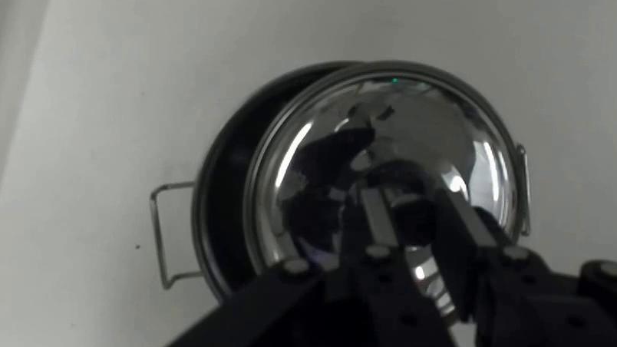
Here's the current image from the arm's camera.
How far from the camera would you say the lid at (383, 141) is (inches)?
7 inches.
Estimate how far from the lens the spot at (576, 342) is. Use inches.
4 inches.
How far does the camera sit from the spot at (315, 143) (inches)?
7 inches.
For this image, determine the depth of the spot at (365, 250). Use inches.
5 inches.
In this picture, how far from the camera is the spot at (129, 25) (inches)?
8 inches.
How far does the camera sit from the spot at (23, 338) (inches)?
9 inches.
